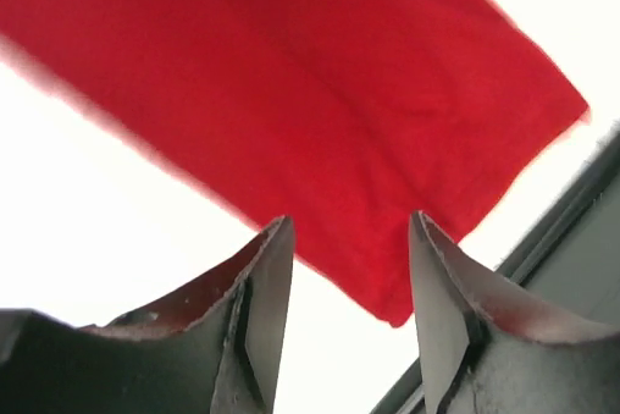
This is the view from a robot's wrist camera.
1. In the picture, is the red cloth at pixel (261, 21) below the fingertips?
No
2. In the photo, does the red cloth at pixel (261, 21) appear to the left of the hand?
Yes
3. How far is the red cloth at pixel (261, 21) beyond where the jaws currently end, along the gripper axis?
18.1 cm
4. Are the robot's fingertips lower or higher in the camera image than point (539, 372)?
Higher
